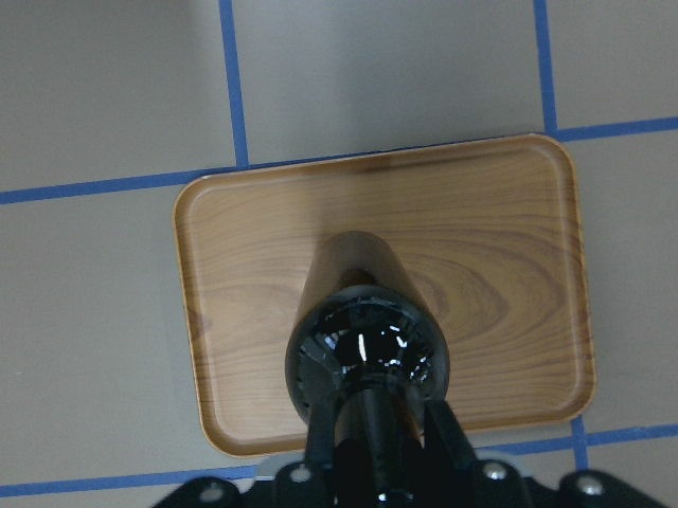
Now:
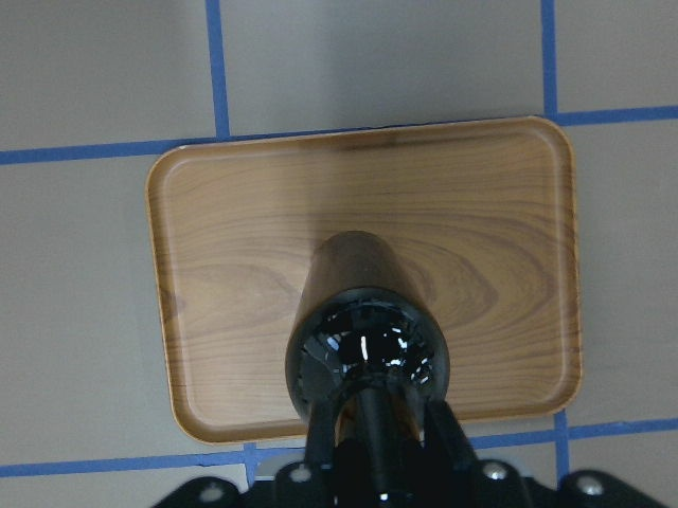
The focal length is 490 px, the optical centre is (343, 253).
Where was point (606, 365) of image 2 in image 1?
[619, 371]
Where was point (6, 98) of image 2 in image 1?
[45, 139]
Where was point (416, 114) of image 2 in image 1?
[423, 137]
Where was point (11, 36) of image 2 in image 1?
[48, 82]
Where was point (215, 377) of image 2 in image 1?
[241, 392]
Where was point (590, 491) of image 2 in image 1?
on the gripper
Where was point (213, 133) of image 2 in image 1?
[233, 163]
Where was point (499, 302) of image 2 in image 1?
[510, 312]
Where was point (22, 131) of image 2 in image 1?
[59, 168]
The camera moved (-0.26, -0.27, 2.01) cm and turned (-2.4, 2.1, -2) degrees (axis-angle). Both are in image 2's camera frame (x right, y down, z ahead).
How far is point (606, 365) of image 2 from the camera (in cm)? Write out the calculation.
Same point in image 1: (619, 371)
Lens distortion: small
Corrected for the turn = (619, 371) rotated by (2.4, -2.1, 2) degrees = (590, 356)
Parallax in x = 590 - 606 = -16 px
Pixels from centre = 590 - 343 = 247 px
Depth = (focal length * move right - pixels from centre * move ahead) / parallax = (490 * (-0.26) - 247 * 2.01) / (-16) = (-127.4 - 496.47) / (-16) = -623.87 / (-16) = 39.0 cm
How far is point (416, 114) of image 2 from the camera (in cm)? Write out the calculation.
Same point in image 1: (423, 137)
Lens distortion: small
Corrected for the turn = (423, 137) rotated by (2.4, -2.1, 2) degrees = (410, 118)
Parallax in x = 410 - 416 = -6 px, too small to triangulate
Depth by eye ≈ 36.4 cm
